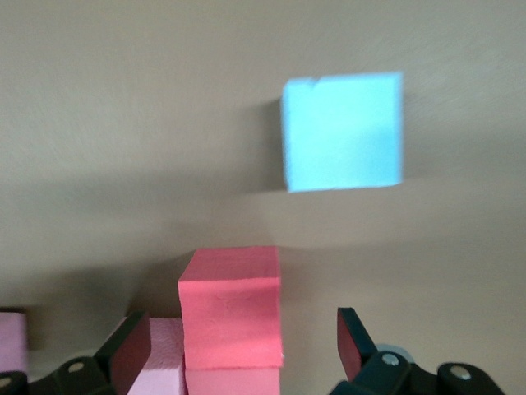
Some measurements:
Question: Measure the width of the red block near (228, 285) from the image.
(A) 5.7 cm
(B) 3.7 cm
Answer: A

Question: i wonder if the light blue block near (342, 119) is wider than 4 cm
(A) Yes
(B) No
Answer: A

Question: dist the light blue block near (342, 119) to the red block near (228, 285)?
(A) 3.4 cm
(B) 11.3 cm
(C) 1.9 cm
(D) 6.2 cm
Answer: B

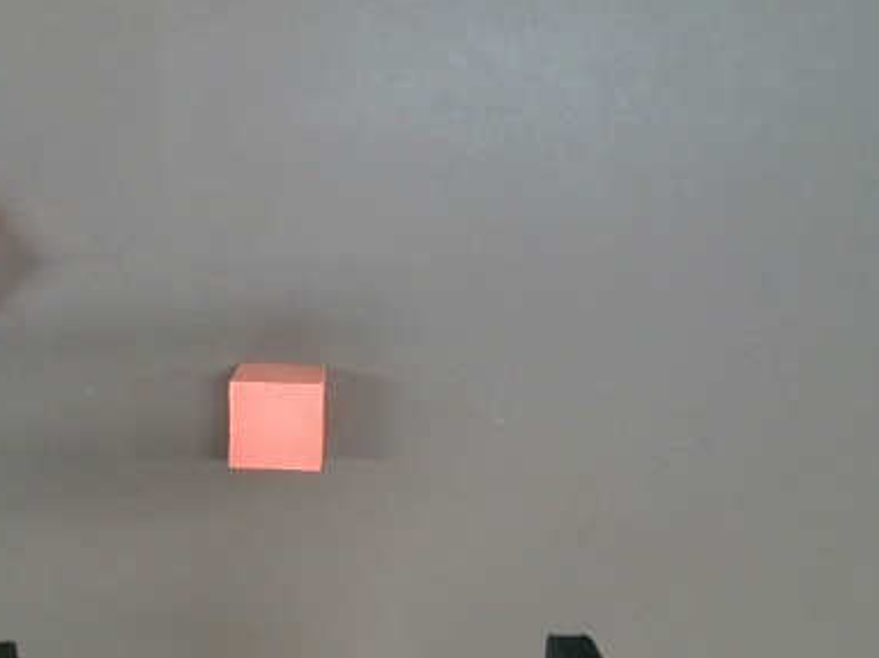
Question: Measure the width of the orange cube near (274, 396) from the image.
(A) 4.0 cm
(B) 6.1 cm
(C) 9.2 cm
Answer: B

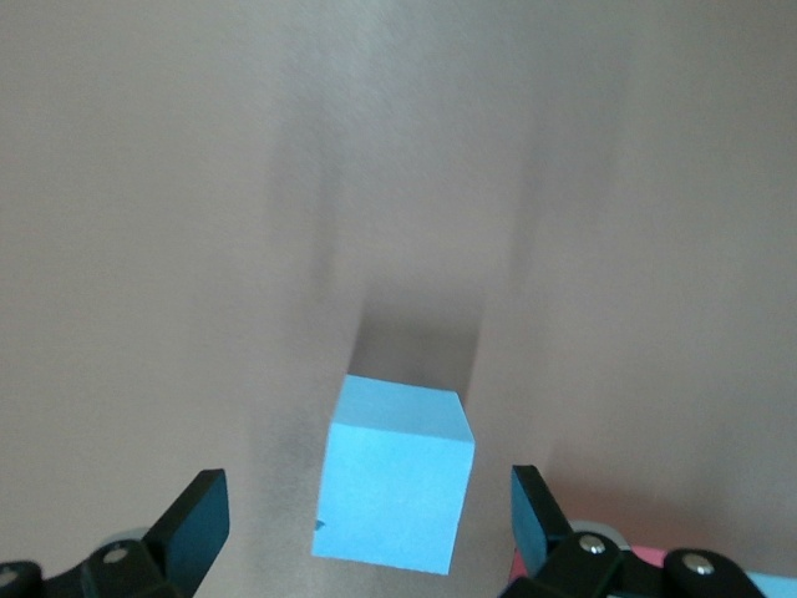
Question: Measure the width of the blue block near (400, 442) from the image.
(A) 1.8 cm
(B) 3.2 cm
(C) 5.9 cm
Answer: C

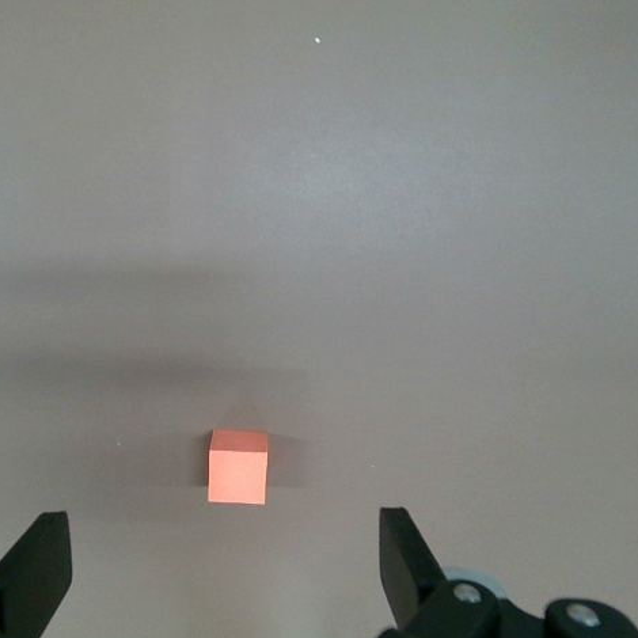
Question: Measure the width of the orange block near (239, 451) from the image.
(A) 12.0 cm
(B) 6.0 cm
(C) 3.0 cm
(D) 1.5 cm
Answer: B

